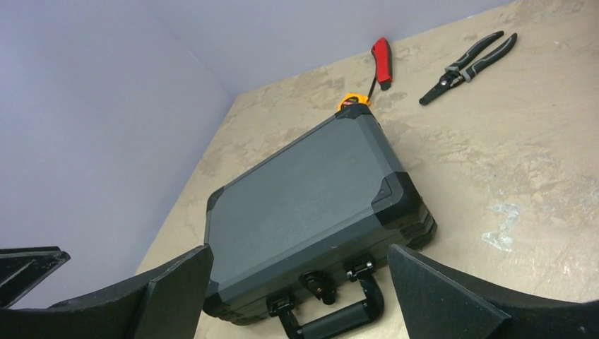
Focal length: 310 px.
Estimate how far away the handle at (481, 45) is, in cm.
50.2
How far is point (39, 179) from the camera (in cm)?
63.7
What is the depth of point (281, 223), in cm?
40.0
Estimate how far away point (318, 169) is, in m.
0.418
